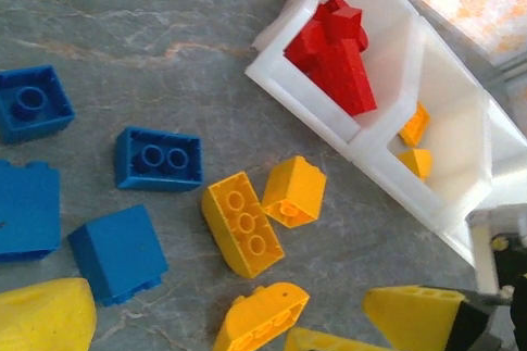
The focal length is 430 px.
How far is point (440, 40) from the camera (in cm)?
45.4
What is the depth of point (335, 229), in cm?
36.2
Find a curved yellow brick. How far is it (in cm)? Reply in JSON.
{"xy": [258, 317], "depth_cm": 24.6}
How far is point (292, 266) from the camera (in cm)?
31.9
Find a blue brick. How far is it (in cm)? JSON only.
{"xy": [28, 105], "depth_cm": 22.4}
